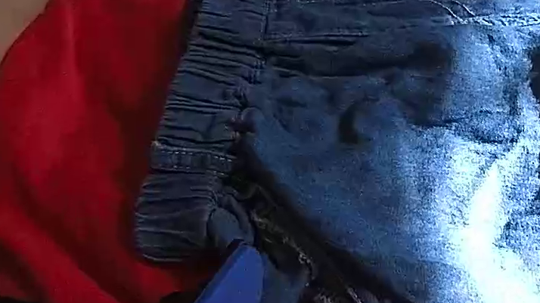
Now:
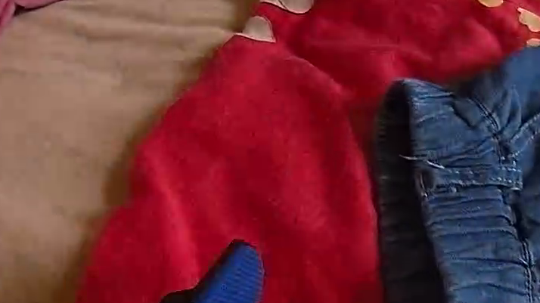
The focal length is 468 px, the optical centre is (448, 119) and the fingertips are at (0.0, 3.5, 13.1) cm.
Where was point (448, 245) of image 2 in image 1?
out of view
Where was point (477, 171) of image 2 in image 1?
out of view
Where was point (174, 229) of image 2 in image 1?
[65, 24]
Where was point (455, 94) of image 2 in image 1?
out of view
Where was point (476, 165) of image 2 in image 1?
out of view
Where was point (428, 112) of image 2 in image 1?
out of view
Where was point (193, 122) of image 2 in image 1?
out of view
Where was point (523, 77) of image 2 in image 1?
out of view
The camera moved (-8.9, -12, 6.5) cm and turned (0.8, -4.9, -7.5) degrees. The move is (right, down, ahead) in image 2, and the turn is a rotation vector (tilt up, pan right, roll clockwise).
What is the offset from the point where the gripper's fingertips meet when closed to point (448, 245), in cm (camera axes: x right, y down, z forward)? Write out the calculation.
In image 1: out of view, so can't triangulate
Depth by eye ≈ 15.3 cm
Right of the camera = (x − centre x) × depth / focal length = (448 − 448) × 15.3 / 468 = 0.0 cm
Down from the camera = (y − centre y) × depth / focal length = (245 − 119) × 15.3 / 468 = 4.1 cm
Offset = (right, down, depth) − fingertips = (0.0, 4.1, 15.3) − (0.0, 3.5, 13.1) = (0.0, 0.6, 2.2) cm
Between the fingers? no
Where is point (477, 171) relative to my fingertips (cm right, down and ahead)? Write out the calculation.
In image 1: out of view, so can't triangulate
Depth by eye ≈ 17.7 cm
Right of the camera = (x − centre x) × depth / focal length = (477 − 448) × 17.7 / 468 = 1.1 cm
Down from the camera = (y − centre y) × depth / focal length = (171 − 119) × 17.7 / 468 = 2.0 cm
Offset = (right, down, depth) − fingertips = (1.1, 2.0, 17.7) − (0.0, 3.5, 13.1) = (1.1, -1.5, 4.6) cm
Between the fingers? no
